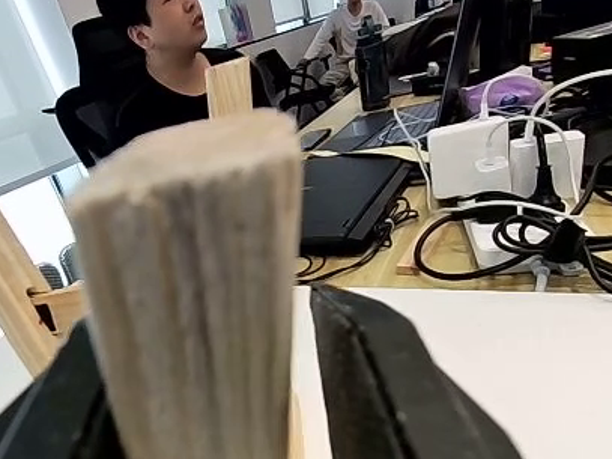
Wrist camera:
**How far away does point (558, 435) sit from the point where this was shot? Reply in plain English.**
The estimated depth of point (558, 435) from the camera is 10.7 inches.

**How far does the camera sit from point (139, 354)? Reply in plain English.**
The range from the camera to point (139, 354) is 2.3 inches.

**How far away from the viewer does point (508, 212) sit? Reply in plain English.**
The distance from the camera to point (508, 212) comes out to 18.2 inches.

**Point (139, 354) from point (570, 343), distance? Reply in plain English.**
The direct distance between point (139, 354) and point (570, 343) works out to 13.9 inches.

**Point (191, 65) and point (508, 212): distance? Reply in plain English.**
The vector from point (191, 65) to point (508, 212) has a length of 35.1 inches.

